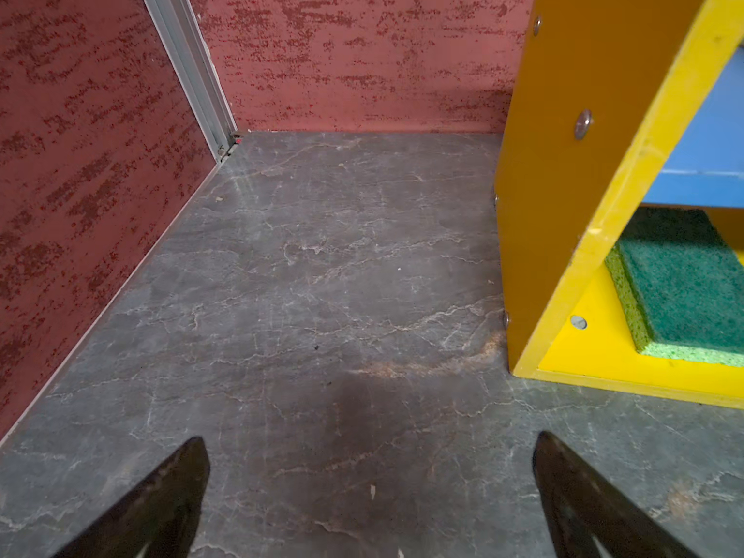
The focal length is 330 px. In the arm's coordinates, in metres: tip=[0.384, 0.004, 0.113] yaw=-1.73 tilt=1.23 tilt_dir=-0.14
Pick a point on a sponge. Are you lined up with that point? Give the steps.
Sponge: at (694, 307)
Going straight down, the gripper lands at: (382, 518)
Gap right in the picture ≈ 0.194 m
Gap up in the picture ≈ 0.087 m
Picture right, in the arm's axes = (cos(yaw), sin(yaw)) = (cos(-1.73), sin(-1.73)) = (-0.159, -0.987)
Picture up, in the arm's axes = (-sin(yaw), cos(yaw)) = (0.987, -0.159)
Move = gap right · picture right + gap up · picture up = 0.194 · (-0.159, -0.987) + 0.087 · (0.987, -0.159) = (0.055, -0.205) m
Target = tip + move = (0.384, 0.004) + (0.055, -0.205) = (0.439, -0.201) m
Distance to move = √(0.055² + (-0.205)²) = 0.212 m
Lined up (within 0.02 m)? 0.212 ≥ 0.02, so no
